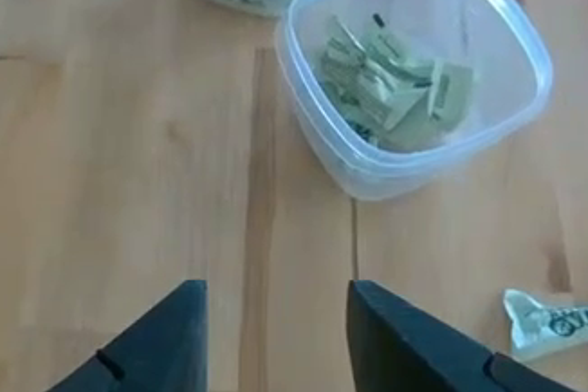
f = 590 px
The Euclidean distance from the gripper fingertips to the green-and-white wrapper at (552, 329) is 152 millimetres.
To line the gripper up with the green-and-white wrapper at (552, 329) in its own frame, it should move 106 millimetres right and 59 millimetres down.
